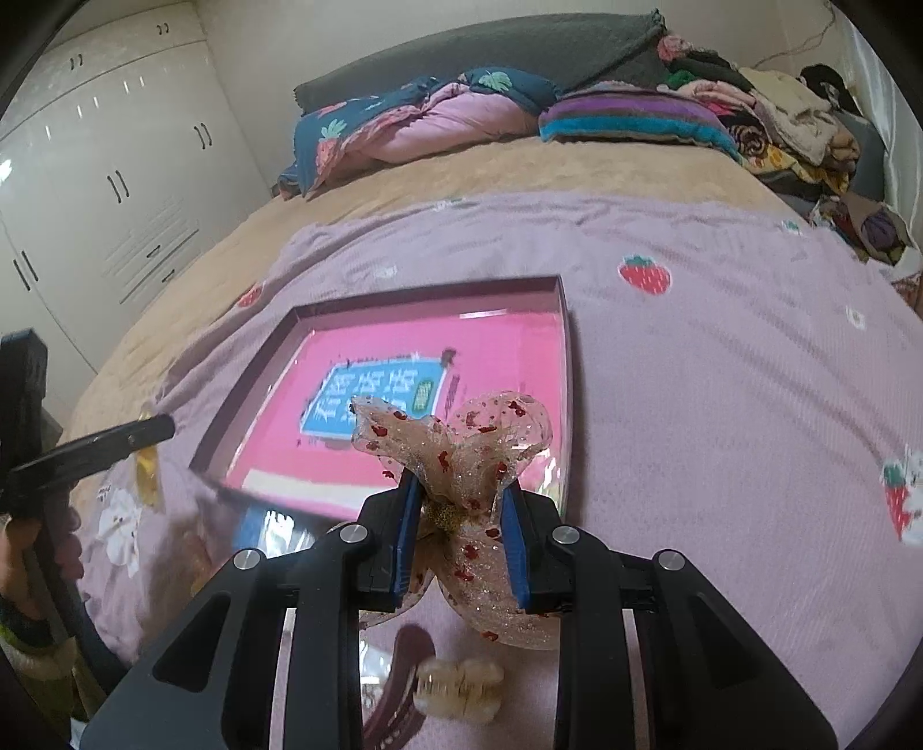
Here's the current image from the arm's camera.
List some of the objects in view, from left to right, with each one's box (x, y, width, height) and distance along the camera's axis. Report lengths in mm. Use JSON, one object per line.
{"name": "pink shallow box", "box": [190, 277, 382, 245], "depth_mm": 291}
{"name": "blue floral blanket", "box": [279, 67, 279, 128], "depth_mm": 984}
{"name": "purple striped pillow", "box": [539, 82, 202, 80], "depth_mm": 728}

